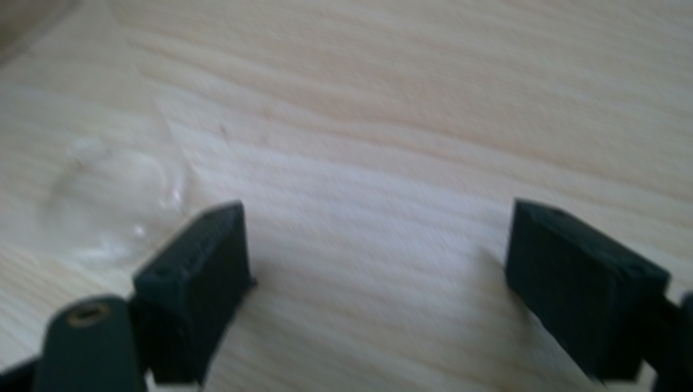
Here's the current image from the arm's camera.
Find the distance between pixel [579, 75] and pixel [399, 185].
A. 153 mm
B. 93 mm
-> B
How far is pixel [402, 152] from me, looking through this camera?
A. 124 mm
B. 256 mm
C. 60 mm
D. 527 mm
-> A
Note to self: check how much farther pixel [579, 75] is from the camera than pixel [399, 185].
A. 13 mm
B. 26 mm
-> B
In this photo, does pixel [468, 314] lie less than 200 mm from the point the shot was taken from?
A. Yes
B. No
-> A
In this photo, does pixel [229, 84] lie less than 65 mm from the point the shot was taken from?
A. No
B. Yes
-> A
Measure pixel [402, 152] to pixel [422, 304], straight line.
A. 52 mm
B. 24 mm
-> A
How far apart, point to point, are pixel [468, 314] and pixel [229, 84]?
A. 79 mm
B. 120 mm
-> B
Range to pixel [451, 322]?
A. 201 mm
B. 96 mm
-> B
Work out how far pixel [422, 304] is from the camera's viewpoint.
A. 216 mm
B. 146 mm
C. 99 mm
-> C
